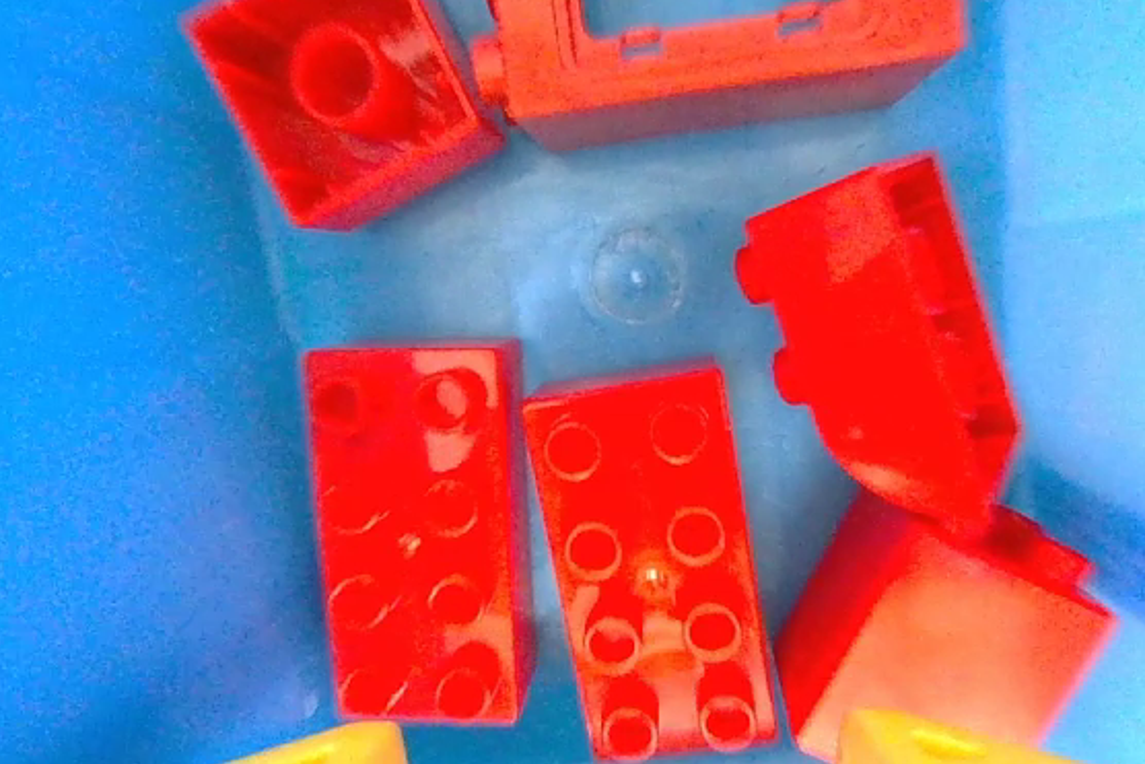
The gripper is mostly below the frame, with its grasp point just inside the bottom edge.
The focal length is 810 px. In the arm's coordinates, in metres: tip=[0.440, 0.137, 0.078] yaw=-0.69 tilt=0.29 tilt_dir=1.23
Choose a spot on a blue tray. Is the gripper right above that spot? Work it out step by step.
Blue tray: pixel (141, 301)
Going straight down, the gripper lands at: (642, 631)
Gap right in the picture ~ -0.071 m
Gap up in the picture ~ 0.053 m
Picture right, in the arm's axes = (cos(yaw), sin(yaw)) = (cos(-0.69), sin(-0.69)) = (0.771, -0.637)
Picture up, in the arm's axes = (-sin(yaw), cos(yaw)) = (0.637, 0.771)
Move = gap right * picture right + gap up * picture up = -0.071 * (0.771, -0.637) + 0.053 * (0.637, 0.771) = (-0.021, 0.086) m
New position = tip + move = (0.440, 0.137) + (-0.021, 0.086) = (0.419, 0.223) m
Length of the move = sqrt((-0.021)**2 + 0.086**2) = 0.089 m
Lined up (within 0.02 m)? 0.089 >= 0.02, so no
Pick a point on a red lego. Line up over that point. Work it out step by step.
Red lego: pixel (635, 466)
Going straight down, the gripper lands at: (642, 631)
Gap right in the picture ~ -0.001 m
Gap up in the picture ~ 0.026 m
Picture right, in the arm's axes = (cos(yaw), sin(yaw)) = (cos(-0.69), sin(-0.69)) = (0.771, -0.637)
Picture up, in the arm's axes = (-sin(yaw), cos(yaw)) = (0.637, 0.771)
Move = gap right * picture right + gap up * picture up = -0.001 * (0.771, -0.637) + 0.026 * (0.637, 0.771) = (0.016, 0.021) m
New position = tip + move = (0.440, 0.137) + (0.016, 0.021) = (0.456, 0.158) m
Length of the move = sqrt(0.016**2 + 0.021**2) = 0.026 m
Lined up before moving (within 0.02 m)? 0.026 >= 0.02, so no
